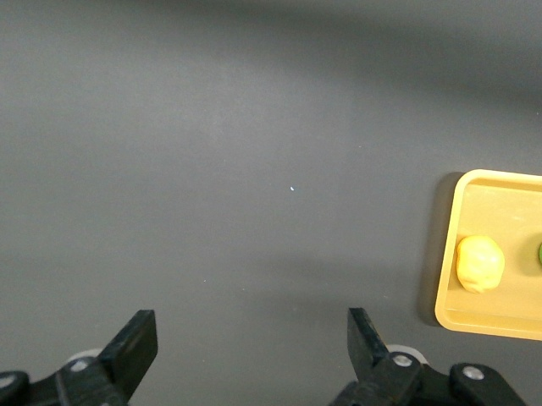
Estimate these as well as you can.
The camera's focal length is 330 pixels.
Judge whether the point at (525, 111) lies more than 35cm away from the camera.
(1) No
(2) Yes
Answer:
2
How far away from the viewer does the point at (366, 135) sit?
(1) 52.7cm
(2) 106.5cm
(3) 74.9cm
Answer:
1
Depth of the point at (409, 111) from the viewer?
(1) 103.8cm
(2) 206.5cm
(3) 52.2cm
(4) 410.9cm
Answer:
3
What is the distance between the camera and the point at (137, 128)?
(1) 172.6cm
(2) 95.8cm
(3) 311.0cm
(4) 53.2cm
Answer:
4
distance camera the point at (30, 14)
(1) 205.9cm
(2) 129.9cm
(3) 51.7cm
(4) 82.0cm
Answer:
3
